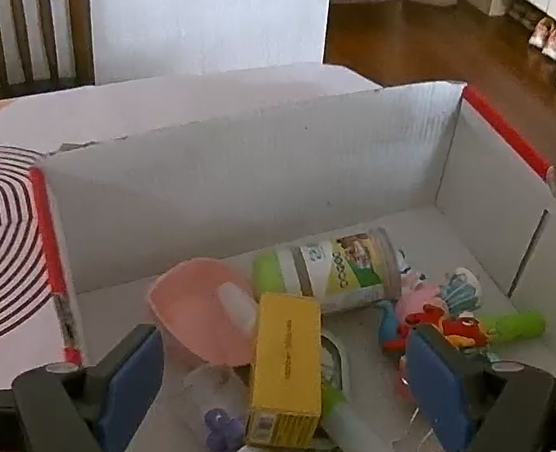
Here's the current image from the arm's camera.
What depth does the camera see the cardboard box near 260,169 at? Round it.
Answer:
around 37 cm
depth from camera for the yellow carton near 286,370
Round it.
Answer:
around 27 cm
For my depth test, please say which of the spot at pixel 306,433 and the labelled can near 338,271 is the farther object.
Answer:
the labelled can near 338,271
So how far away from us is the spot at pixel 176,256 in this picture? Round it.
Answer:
around 39 cm
